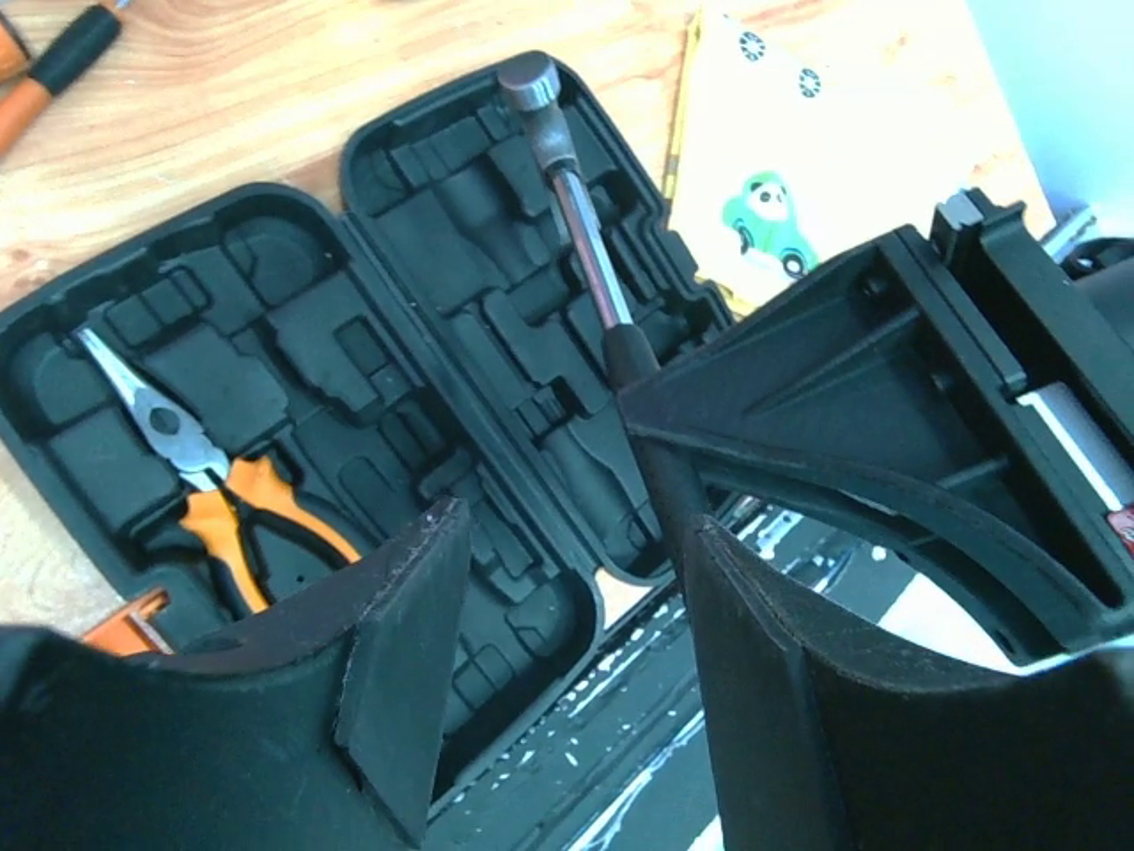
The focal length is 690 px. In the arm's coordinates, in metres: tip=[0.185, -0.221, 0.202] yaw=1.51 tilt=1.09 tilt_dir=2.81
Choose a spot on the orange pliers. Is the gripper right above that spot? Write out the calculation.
Orange pliers: at (170, 429)
Where the gripper would land: (401, 522)
Gap right in the image ≈ -0.090 m
Gap up in the image ≈ 0.033 m
Image right, in the arm's axes = (cos(yaw), sin(yaw)) = (cos(1.51), sin(1.51)) = (0.061, 0.998)
Image up, in the arm's axes = (-sin(yaw), cos(yaw)) = (-0.998, 0.061)
Move = gap right * image right + gap up * image up = -0.090 * (0.061, 0.998) + 0.033 * (-0.998, 0.061) = (-0.038, -0.088) m
Goal = tip + move = (0.185, -0.221) + (-0.038, -0.088) = (0.147, -0.309) m
Length of the move = sqrt((-0.038)^2 + (-0.088)^2) = 0.096 m
Lined up (within 0.02 m)? 0.096 >= 0.02, so no
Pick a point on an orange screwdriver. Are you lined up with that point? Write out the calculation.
Orange screwdriver: at (73, 45)
Where the gripper would land: (401, 522)
Gap right in the image ≈ -0.138 m
Gap up in the image ≈ 0.180 m
Image right, in the arm's axes = (cos(yaw), sin(yaw)) = (cos(1.51), sin(1.51)) = (0.061, 0.998)
Image up, in the arm's axes = (-sin(yaw), cos(yaw)) = (-0.998, 0.061)
Move = gap right * image right + gap up * image up = -0.138 * (0.061, 0.998) + 0.180 * (-0.998, 0.061) = (-0.188, -0.127) m
Goal = tip + move = (0.185, -0.221) + (-0.188, -0.127) = (-0.003, -0.348) m
Length of the move = sqrt((-0.188)^2 + (-0.127)^2) = 0.227 m
Lined up (within 0.02 m)? 0.227 >= 0.02, so no
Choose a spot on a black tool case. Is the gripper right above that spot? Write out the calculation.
Black tool case: at (399, 346)
Where the gripper would land: (401, 522)
Gap right in the image ≈ -0.007 m
Gap up in the image ≈ 0.076 m
Image right, in the arm's axes = (cos(yaw), sin(yaw)) = (cos(1.51), sin(1.51)) = (0.061, 0.998)
Image up, in the arm's axes = (-sin(yaw), cos(yaw)) = (-0.998, 0.061)
Move = gap right * image right + gap up * image up = -0.007 * (0.061, 0.998) + 0.076 * (-0.998, 0.061) = (-0.076, -0.002) m
Goal = tip + move = (0.185, -0.221) + (-0.076, -0.002) = (0.109, -0.223) m
Length of the move = sqrt((-0.076)^2 + (-0.002)^2) = 0.076 m
Lined up (within 0.02 m)? 0.076 >= 0.02, so no
